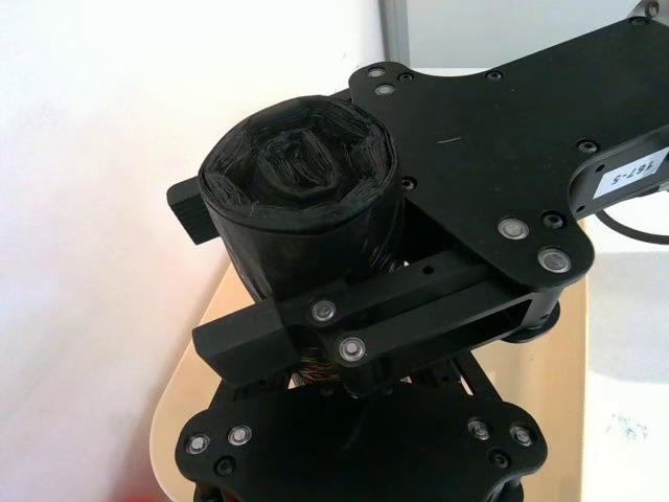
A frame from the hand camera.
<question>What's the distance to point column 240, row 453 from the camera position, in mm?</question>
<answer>It's about 97 millimetres away.</answer>
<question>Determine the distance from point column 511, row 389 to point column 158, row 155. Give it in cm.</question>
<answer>Best guess: 30.0 centimetres.</answer>
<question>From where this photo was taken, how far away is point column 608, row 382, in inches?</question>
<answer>Point column 608, row 382 sits about 11.8 inches away.</answer>
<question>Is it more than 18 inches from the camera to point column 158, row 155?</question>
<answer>Nope</answer>
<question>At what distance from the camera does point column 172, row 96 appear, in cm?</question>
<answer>Somewhere near 29.1 centimetres.</answer>
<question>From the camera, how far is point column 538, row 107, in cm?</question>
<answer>I'd estimate 9.5 centimetres.</answer>
